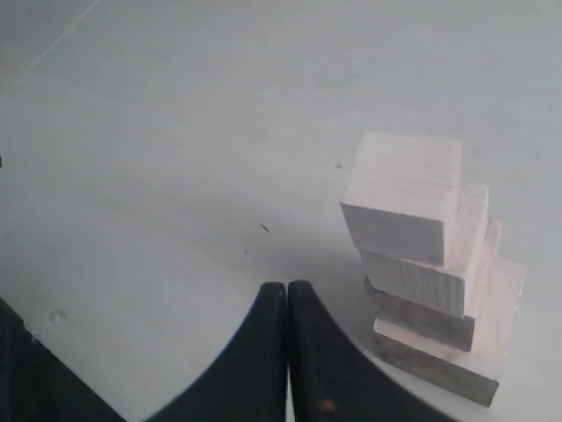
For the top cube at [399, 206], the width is 42 millimetres.
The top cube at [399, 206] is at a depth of 167 millimetres.
